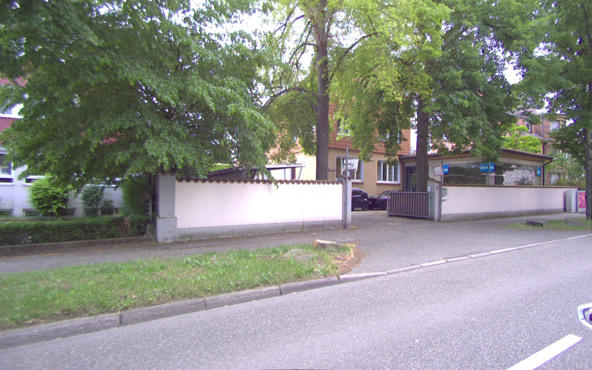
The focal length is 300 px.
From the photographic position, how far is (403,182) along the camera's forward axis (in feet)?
88.5

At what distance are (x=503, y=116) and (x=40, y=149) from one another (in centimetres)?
1751

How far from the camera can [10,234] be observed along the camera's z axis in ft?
23.3

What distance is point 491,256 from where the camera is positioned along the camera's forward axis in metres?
7.47

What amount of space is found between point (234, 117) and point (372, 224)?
7.10 m

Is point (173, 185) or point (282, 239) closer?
point (173, 185)

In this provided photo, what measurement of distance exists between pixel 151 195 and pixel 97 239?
190 cm

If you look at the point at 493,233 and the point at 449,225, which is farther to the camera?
the point at 449,225

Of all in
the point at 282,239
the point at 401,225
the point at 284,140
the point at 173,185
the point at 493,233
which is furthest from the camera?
the point at 284,140

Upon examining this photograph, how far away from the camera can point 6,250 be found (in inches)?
271

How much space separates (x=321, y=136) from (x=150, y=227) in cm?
739

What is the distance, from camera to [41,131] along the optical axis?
25.2 ft

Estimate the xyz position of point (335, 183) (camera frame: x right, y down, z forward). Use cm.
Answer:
(143, -14, 1164)

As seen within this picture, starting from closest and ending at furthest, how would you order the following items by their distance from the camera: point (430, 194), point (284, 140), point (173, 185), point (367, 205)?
point (173, 185), point (430, 194), point (284, 140), point (367, 205)

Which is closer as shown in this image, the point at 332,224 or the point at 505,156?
the point at 332,224

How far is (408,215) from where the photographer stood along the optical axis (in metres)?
15.7

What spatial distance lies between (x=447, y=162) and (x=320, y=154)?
19.2 metres

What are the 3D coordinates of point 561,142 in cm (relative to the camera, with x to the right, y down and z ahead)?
(1362, -222, 1569)

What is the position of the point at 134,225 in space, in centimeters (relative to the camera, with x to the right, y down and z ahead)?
(-453, 102, 841)

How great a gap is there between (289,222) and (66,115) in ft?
23.6

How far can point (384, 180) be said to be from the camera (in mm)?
26174

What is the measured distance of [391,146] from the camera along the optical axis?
67.5 ft

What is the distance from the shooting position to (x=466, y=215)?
16.2m
